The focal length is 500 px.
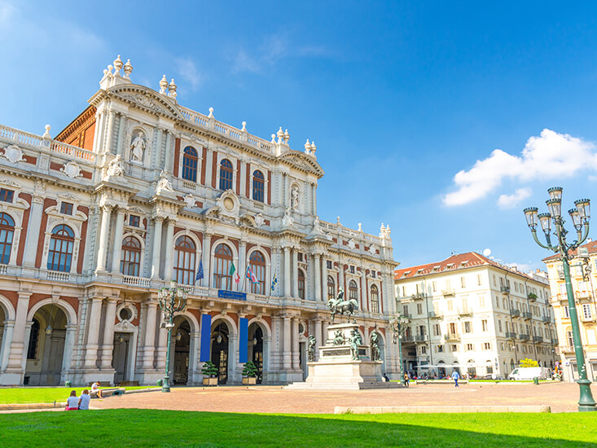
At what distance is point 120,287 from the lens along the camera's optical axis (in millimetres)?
33209

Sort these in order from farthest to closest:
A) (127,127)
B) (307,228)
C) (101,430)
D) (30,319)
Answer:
(307,228)
(127,127)
(30,319)
(101,430)

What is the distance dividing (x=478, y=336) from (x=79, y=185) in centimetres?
4844

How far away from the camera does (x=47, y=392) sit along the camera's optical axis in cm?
2451

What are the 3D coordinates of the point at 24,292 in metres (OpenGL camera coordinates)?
(-16.72, -4.16, -30.93)

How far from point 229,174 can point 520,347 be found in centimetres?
4425

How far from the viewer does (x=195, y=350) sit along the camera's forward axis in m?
37.5

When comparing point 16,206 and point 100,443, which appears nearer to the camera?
point 100,443

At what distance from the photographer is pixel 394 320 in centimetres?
5509

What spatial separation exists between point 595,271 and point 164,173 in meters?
47.3

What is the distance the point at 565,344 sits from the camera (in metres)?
56.2

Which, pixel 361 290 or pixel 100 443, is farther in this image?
pixel 361 290

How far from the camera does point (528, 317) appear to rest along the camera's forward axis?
67014mm

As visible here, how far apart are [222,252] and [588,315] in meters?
40.8

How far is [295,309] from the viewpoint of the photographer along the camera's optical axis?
43.4 meters

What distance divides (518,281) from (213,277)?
154 feet

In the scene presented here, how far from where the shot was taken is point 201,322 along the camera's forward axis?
38.1 m

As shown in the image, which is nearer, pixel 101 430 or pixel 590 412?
pixel 101 430

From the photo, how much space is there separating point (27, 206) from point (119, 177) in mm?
6009

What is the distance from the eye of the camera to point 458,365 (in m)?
61.8

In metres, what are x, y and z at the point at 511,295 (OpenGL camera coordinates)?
(27.92, -9.36, -65.86)

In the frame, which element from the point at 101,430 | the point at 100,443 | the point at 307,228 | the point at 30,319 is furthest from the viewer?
the point at 307,228

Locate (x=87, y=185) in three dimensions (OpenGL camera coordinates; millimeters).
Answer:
(-14595, 2675, -34988)
